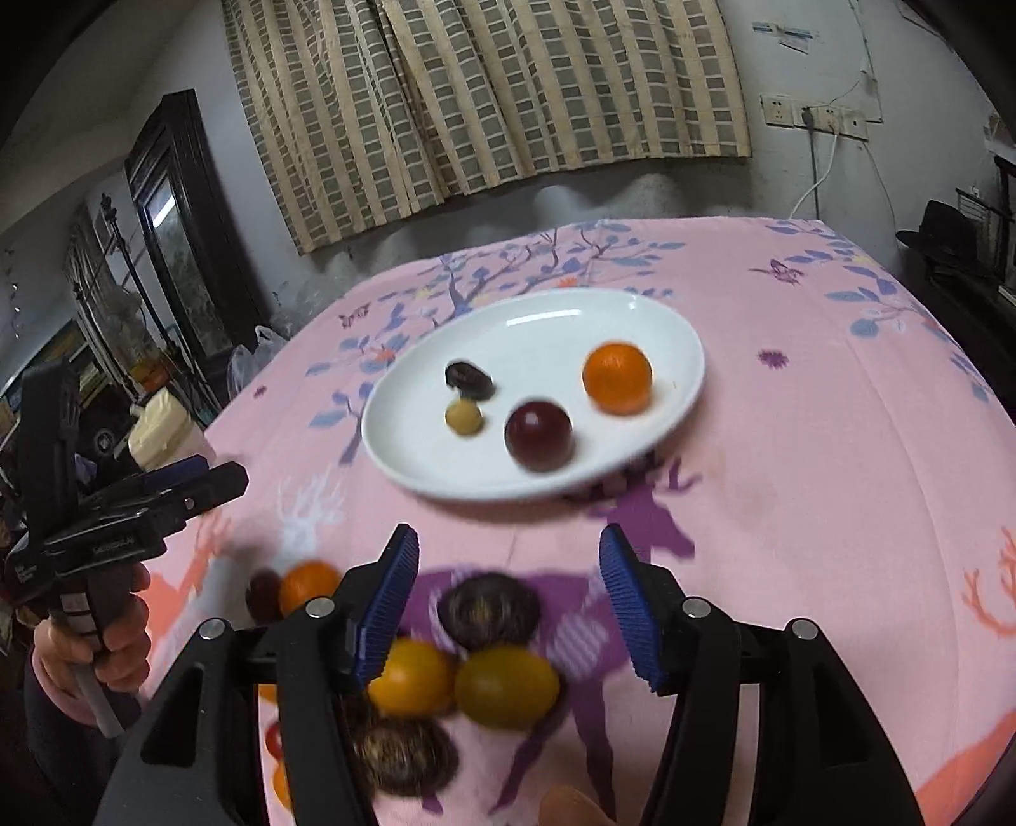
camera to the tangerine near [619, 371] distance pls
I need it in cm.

Close to 22.6 centimeters.

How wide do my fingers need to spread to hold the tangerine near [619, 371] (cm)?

Just about 4.4 centimeters.

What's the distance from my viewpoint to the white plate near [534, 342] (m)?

Somewhere near 0.348 meters.

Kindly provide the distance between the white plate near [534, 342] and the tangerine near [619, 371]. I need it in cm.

13.8 centimeters or so.

